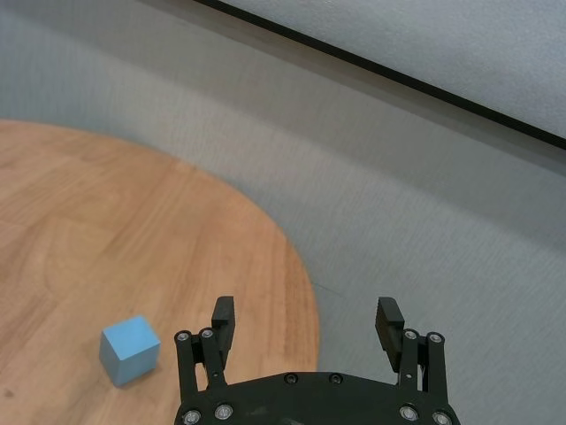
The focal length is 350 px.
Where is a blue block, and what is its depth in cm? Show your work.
Position in the image: (129, 350)
Edge pixels: (101, 363), (155, 335)
Size in pixels = √((155 − 101)² + (363 − 335)²) = 61 px
Physical size ≈ 4.4 cm
Distance = focal length × physical size / size in pixels = 350 × 4.4 / 61 = 25.2 cm
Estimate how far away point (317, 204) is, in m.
0.562
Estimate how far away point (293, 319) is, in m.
0.360
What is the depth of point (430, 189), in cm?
50.6
